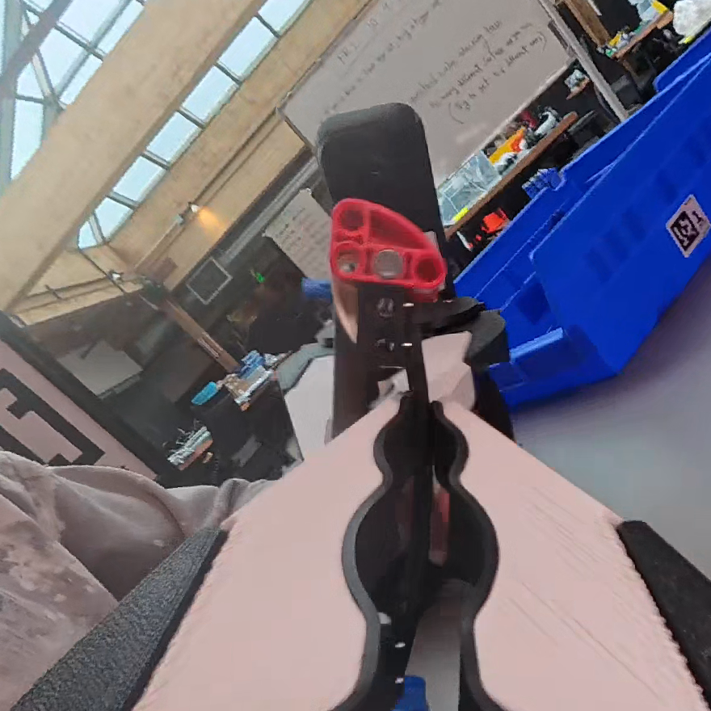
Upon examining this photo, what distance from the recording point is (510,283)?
0.64m

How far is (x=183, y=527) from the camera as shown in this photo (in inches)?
17.89

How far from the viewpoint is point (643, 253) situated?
0.45 meters

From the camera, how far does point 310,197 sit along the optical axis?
2.50 m

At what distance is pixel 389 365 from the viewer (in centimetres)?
13.8

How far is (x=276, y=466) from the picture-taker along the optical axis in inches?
159.23

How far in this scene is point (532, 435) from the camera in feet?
1.51

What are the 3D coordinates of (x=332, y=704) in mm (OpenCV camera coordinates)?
(-2, 37, 65)

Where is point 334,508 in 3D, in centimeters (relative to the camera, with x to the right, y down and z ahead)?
(-0.3, 2.4, 9.8)

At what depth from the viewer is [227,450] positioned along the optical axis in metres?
3.78

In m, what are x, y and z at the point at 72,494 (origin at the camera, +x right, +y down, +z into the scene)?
(-0.176, 0.092, 0.422)

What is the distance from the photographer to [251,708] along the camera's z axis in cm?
6.6
